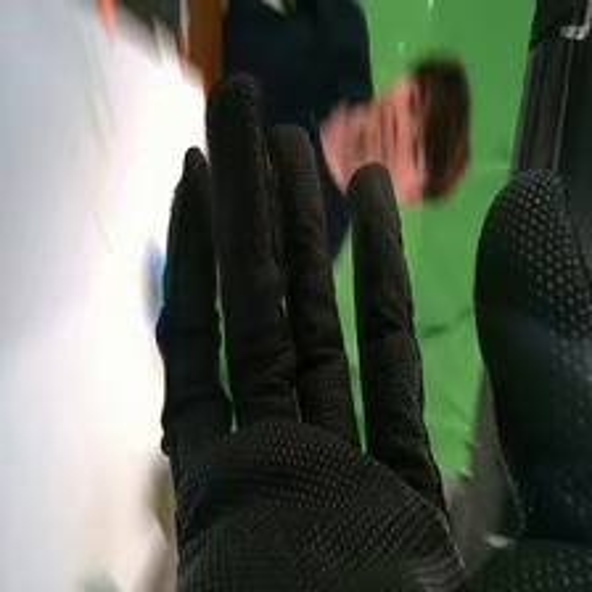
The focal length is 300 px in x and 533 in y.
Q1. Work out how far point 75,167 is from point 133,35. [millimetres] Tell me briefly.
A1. Roughly 85mm.

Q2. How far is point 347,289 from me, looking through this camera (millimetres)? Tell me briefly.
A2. Somewhere near 1348mm.

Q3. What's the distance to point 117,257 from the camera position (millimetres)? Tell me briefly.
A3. About 227mm from the camera.

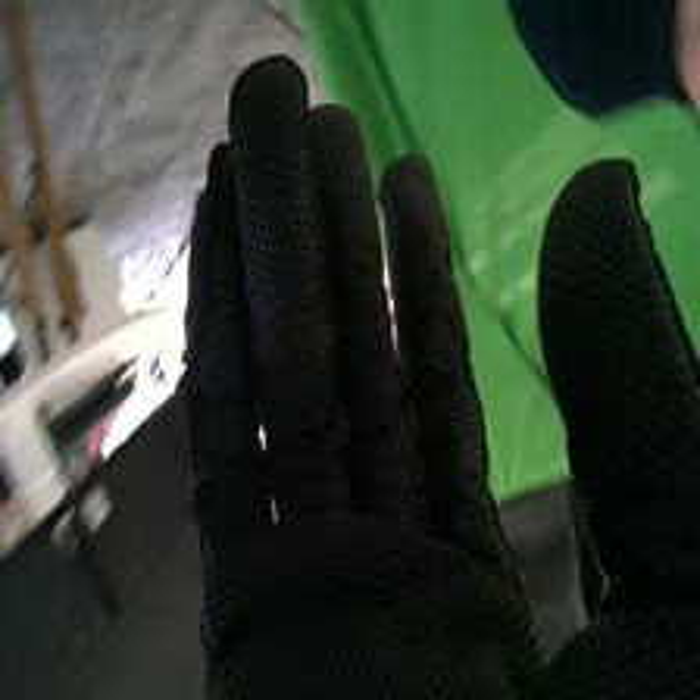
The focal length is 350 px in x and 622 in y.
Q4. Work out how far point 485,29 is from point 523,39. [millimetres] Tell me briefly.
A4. Roughly 476mm.

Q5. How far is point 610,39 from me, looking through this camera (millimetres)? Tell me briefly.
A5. Somewhere near 621mm.

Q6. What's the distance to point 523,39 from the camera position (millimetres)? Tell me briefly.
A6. About 708mm from the camera.

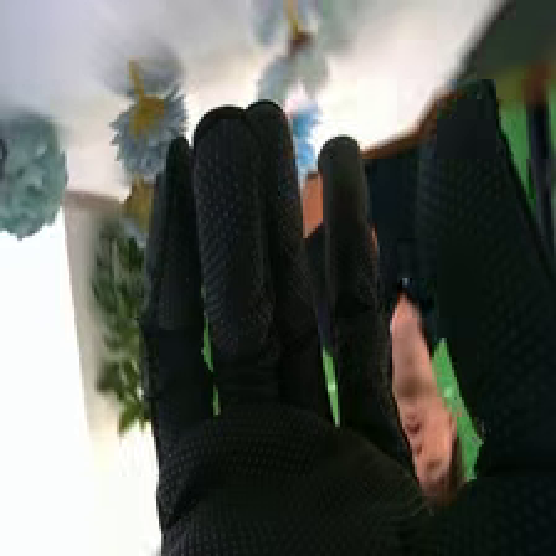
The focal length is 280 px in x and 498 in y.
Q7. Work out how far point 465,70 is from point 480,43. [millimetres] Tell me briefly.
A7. Roughly 30mm.

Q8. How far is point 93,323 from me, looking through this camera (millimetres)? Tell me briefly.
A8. Somewhere near 2381mm.

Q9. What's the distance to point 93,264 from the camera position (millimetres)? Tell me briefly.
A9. About 2423mm from the camera.

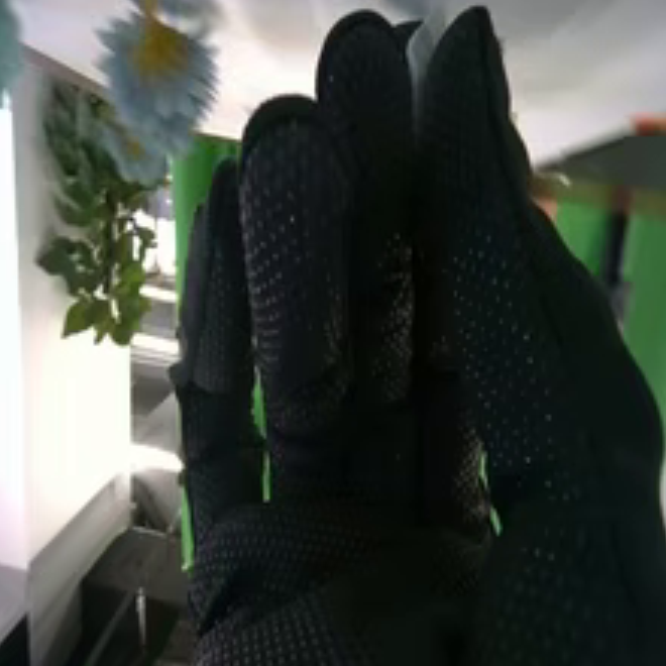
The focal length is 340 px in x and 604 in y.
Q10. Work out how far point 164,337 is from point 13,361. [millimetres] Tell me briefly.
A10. Roughly 1160mm.

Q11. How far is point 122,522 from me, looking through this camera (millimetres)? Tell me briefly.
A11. Somewhere near 2501mm.

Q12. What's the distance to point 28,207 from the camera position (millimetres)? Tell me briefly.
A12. About 2105mm from the camera.

